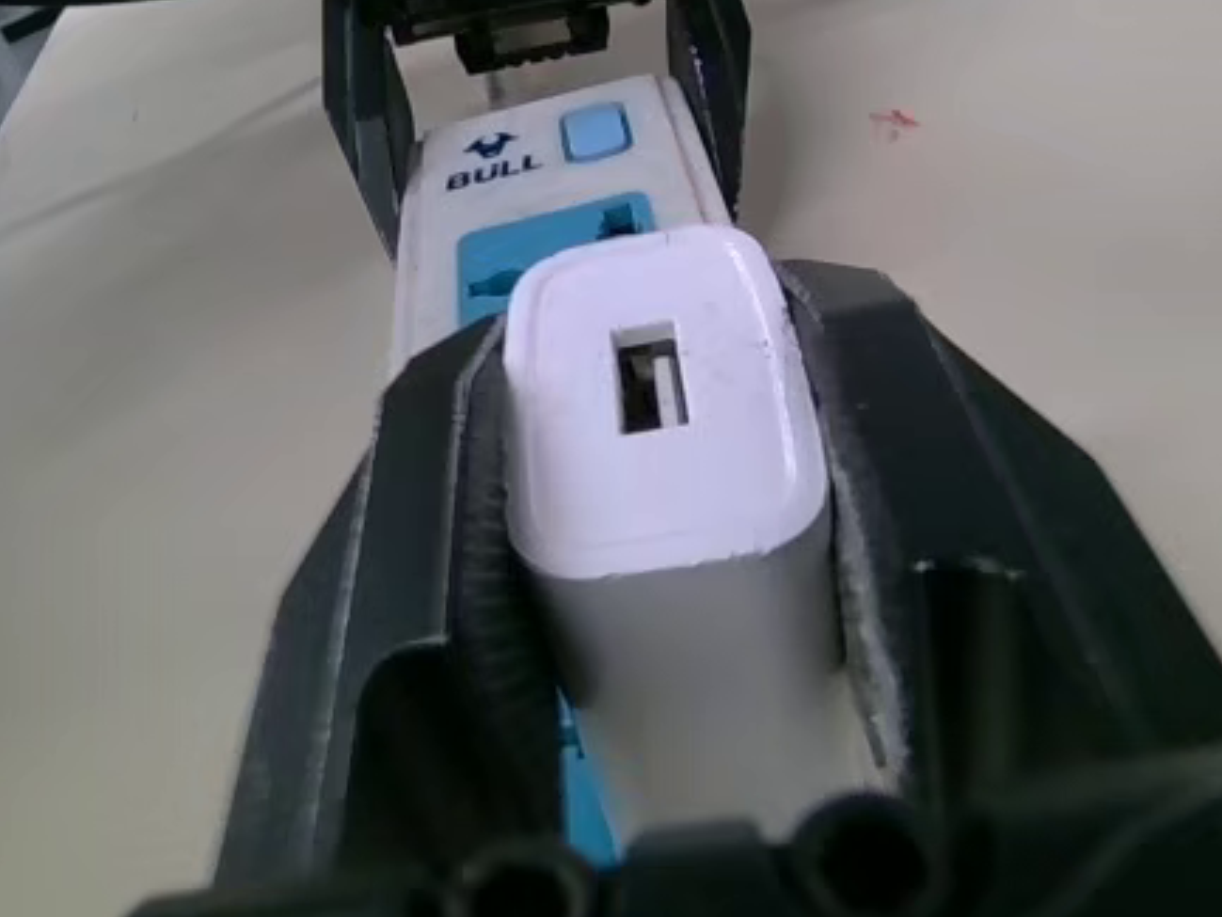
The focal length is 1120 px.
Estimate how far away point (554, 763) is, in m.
0.074
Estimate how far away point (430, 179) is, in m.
0.223
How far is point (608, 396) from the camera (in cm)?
8.5
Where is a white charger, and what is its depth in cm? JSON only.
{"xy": [670, 483], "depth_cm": 7.8}
